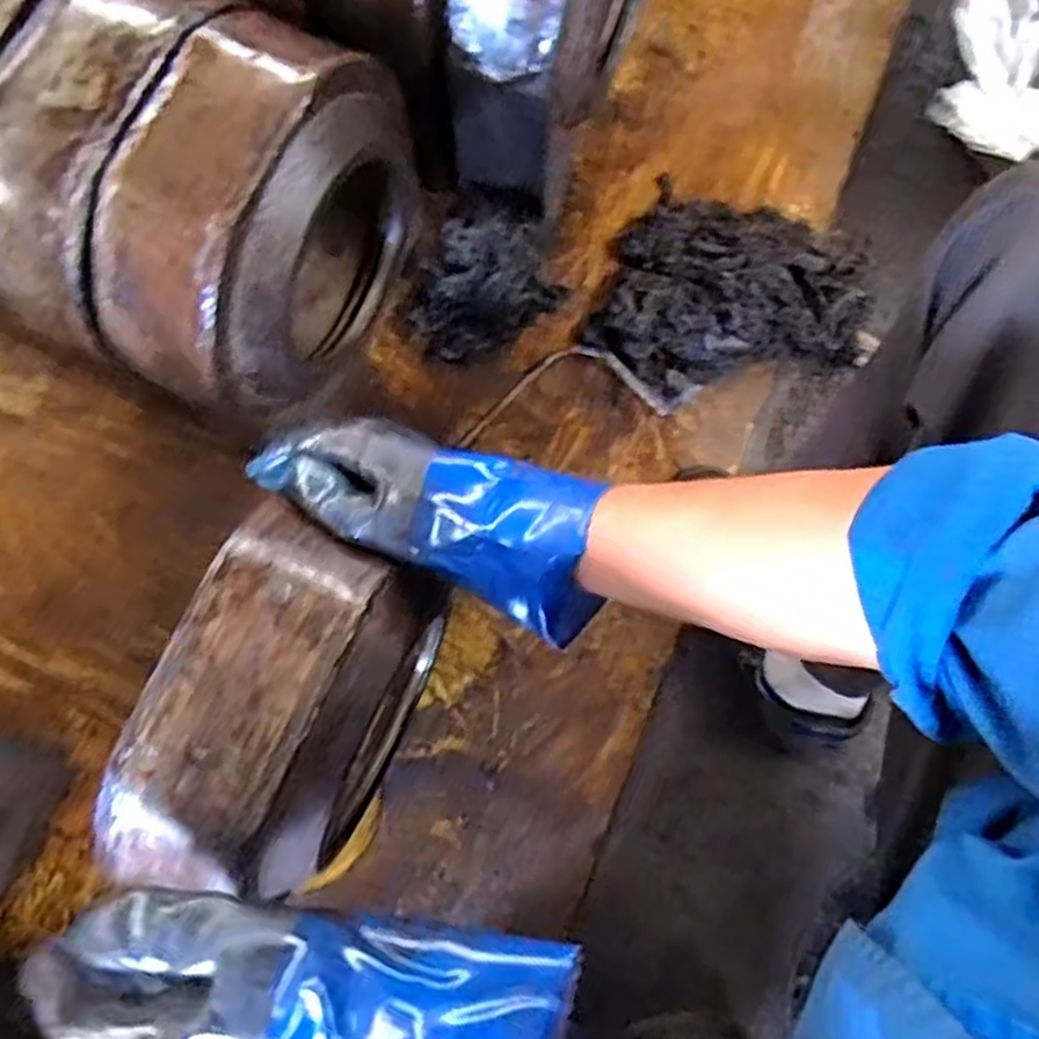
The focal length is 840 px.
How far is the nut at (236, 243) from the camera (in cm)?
66.3
